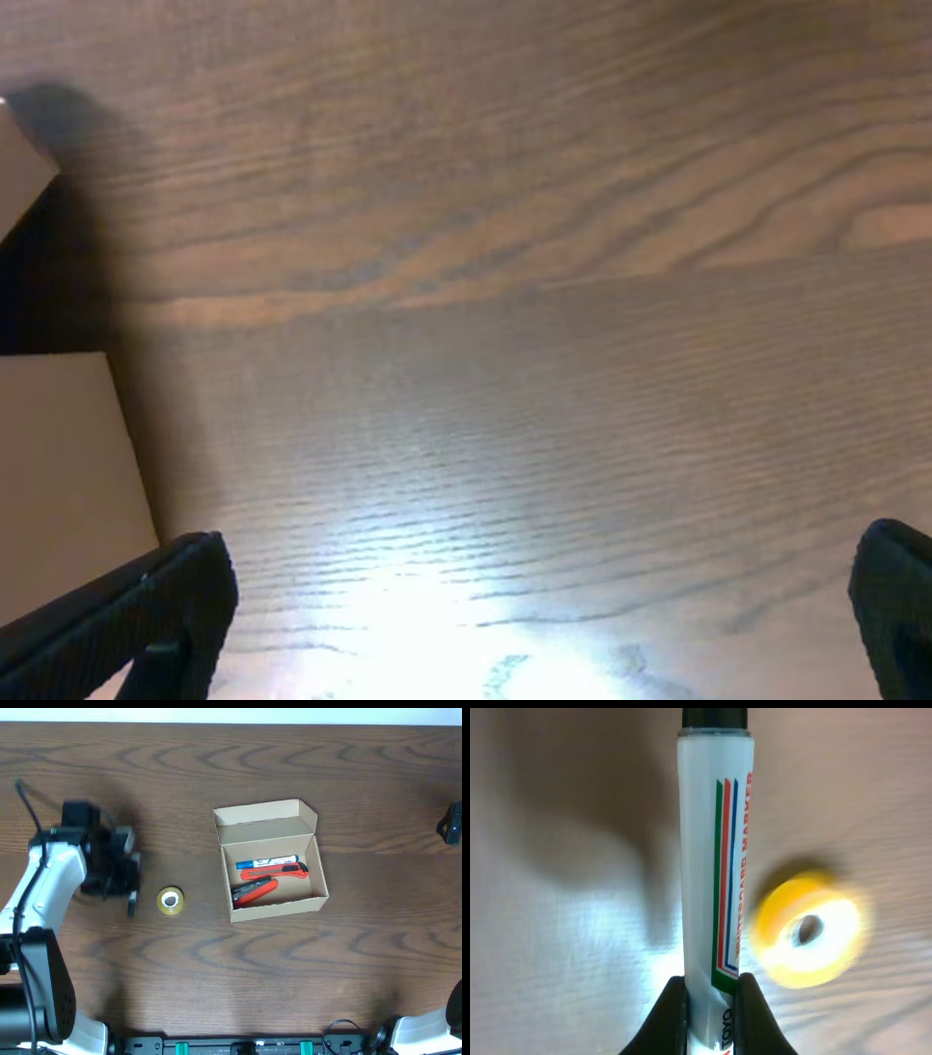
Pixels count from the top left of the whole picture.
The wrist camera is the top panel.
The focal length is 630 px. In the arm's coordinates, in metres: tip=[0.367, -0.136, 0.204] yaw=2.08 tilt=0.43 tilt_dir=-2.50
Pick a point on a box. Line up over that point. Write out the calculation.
Box: pixel (30, 489)
Going straight down, the gripper lands at: (566, 415)
Error right in the image ≈ -0.229 m
Error up in the image ≈ -0.028 m
Image right, in the arm's axes = (cos(yaw), sin(yaw)) = (cos(2.08), sin(2.08)) = (-0.487, 0.873)
Image up, in the arm's axes = (-sin(yaw), cos(yaw)) = (-0.873, -0.487)
Move = error right × image right + error up × image up = -0.229 × (-0.487, 0.873) + (-0.028) × (-0.873, -0.487) = (0.136, -0.186) m
Goal = tip + move = (0.367, -0.136) + (0.136, -0.186) = (0.503, -0.322) m
Distance to move = √(0.136² + (-0.186)²) = 0.230 m
Lined up to begin with (within 0.02 m)? 0.230 ≥ 0.02, so no
